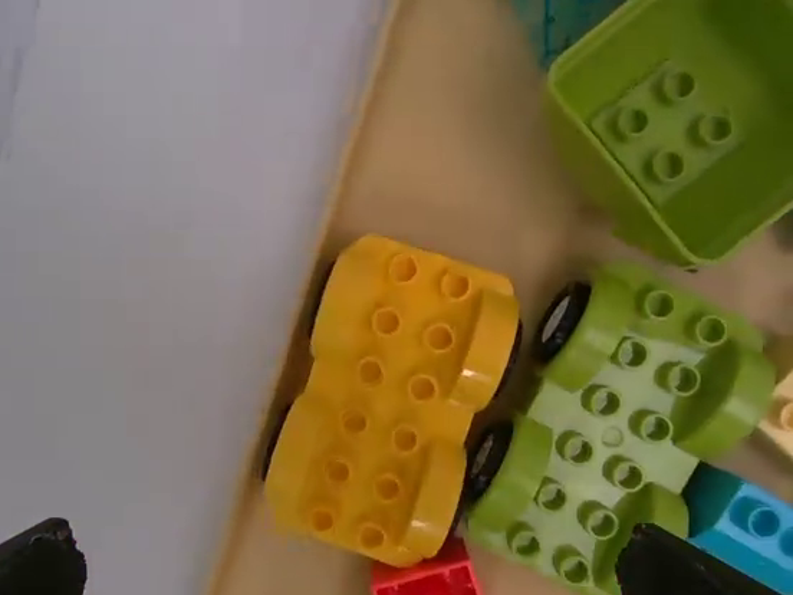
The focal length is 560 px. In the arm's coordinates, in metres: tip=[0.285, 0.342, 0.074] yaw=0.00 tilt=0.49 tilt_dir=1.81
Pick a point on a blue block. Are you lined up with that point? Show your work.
Blue block: pixel (740, 523)
Going straight down, the gripper lands at: (380, 466)
Error right in the image ≈ 0.104 m
Error up in the image ≈ -0.016 m
Image right, in the arm's axes = (cos(yaw), sin(yaw)) = (cos(0.00), sin(0.00)) = (1.000, 0.000)
Image up, in the arm's axes = (-sin(yaw), cos(yaw)) = (0.000, 1.000)
Move = error right · image right + error up · image up = 0.104 · (1.000, 0.000) + (-0.016) · (0.000, 1.000) = (0.104, -0.016) m
New position = tip + move = (0.285, 0.342) + (0.104, -0.016) = (0.389, 0.326) m
Distance to move = √(0.104² + (-0.016)²) = 0.105 m
Lined up (within 0.02 m)? 0.105 ≥ 0.02, so no
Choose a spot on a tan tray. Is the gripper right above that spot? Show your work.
Tan tray: pixel (450, 168)
Going straight down, the gripper lands at: (380, 466)
Error right in the image ≈ 0.023 m
Error up in the image ≈ 0.097 m
Image right, in the arm's axes = (cos(yaw), sin(yaw)) = (cos(0.00), sin(0.00)) = (1.000, 0.000)
Image up, in the arm's axes = (-sin(yaw), cos(yaw)) = (0.000, 1.000)
Move = error right · image right + error up · image up = 0.023 · (1.000, 0.000) + 0.097 · (0.000, 1.000) = (0.023, 0.097) m
New position = tip + move = (0.285, 0.342) + (0.023, 0.097) = (0.308, 0.439) m
Distance to move = √(0.023² + 0.097²) = 0.100 m
Lined up (within 0.02 m)? 0.100 ≥ 0.02, so no
